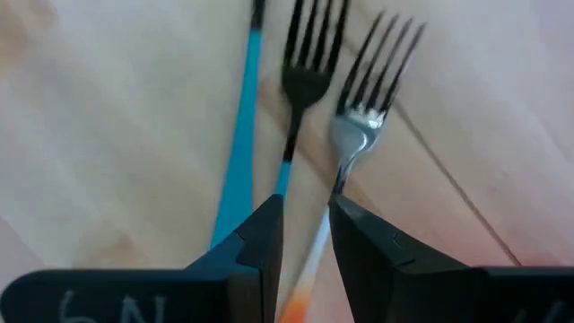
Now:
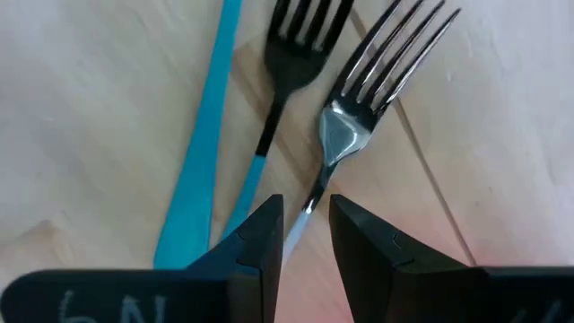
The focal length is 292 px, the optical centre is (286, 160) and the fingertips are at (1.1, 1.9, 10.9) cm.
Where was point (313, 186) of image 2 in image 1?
[334, 185]
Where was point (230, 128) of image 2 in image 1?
[260, 143]
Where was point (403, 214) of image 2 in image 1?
[422, 205]
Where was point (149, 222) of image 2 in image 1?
[202, 231]
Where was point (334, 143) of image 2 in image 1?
[347, 145]
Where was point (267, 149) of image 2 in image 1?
[291, 157]
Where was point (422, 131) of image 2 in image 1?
[425, 128]
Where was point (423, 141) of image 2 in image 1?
[427, 136]
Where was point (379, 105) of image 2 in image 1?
[381, 110]
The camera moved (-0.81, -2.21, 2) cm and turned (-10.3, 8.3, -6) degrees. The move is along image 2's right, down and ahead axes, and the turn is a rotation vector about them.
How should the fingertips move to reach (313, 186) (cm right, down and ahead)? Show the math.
In image 1: (334, 185)
Lens distortion: small
Corrected for the turn = (334, 185) rotated by (10.3, -8.3, 6) degrees = (291, 135)
Disparity in y = 135 − 186 = -51 px
Pixels from centre = 135 − 160 = -25 px
Depth = (focal length × move down − pixels from centre × move ahead) ÷ disparity = (292 × (-2.21) − (-25) × 2) ÷ (-51) = (-645.32 − (-50)) ÷ (-51) = -595.32 ÷ (-51) = 11.7 cm
Right of the camera = (x − centre x) × depth ÷ focal length = (313 − 286) × 11.7 ÷ 292 = 1.1 cm
Down from the camera = (y − centre y) × depth ÷ focal length = (186 − 160) × 11.7 ÷ 292 = 1.0 cm
Offset = (right, down, depth) − fingertips = (1.1, 1.0, 11.7) − (1.1, 1.9, 10.9) = (0.0, -0.9, 0.8) cm
Between the fingers? maybe
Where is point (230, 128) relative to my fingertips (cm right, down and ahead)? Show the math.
In image 1: (260, 143)
Lens distortion: small
Corrected for the turn = (260, 143) rotated by (10.3, -8.3, 6) degrees = (220, 83)
Disparity in y = 83 − 128 = -45 px
Pixels from centre = 83 − 160 = -77 px
Depth = (focal length × move down − pixels from centre × move ahead) ÷ disparity = (292 × (-2.21) − (-77) × 2) ÷ (-45) = (-645.32 − (-154)) ÷ (-45) = -491.32 ÷ (-45) = 10.9 cm
Right of the camera = (x − centre x) × depth ÷ focal length = (230 − 286) × 10.9 ÷ 292 = -2.1 cm
Down from the camera = (y − centre y) × depth ÷ focal length = (128 − 160) × 10.9 ÷ 292 = -1.2 cm
Offset = (right, down, depth) − fingertips = (-2.1, -1.2, 10.9) − (1.1, 1.9, 10.9) = (-3.2, -3.1, 0.0) cm
Between the fingers? no
